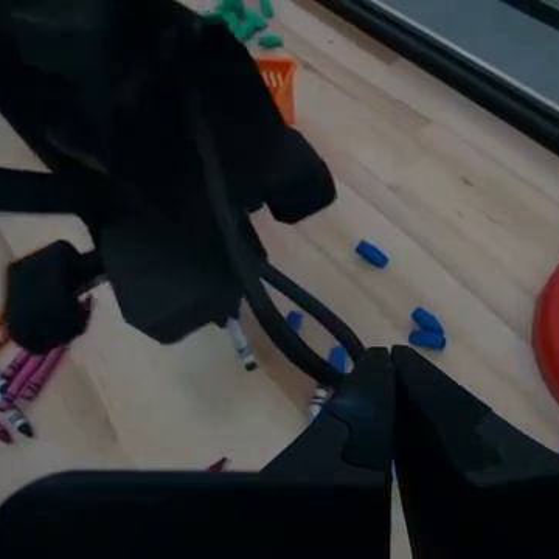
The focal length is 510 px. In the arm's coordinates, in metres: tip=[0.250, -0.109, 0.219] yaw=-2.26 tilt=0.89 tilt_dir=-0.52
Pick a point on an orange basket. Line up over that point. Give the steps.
Orange basket: at (277, 69)
Going straight down, the gripper lands at: (430, 493)
Error right in the image ~ -0.097 m
Error up in the image ~ 0.323 m
Image right, in the arm's axes = (cos(yaw), sin(yaw)) = (cos(-2.26), sin(-2.26)) = (-0.636, -0.772)
Image up, in the arm's axes = (-sin(yaw), cos(yaw)) = (0.772, -0.636)
Move = error right * image right + error up * image up = -0.097 * (-0.636, -0.772) + 0.323 * (0.772, -0.636) = (0.311, -0.131) m
Target = tip + move = (0.250, -0.109) + (0.311, -0.131) = (0.561, -0.240) m
Length of the move = sqrt(0.311**2 + (-0.131)**2) = 0.337 m
Lined up already (within 0.02 m)? 0.337 >= 0.02, so no
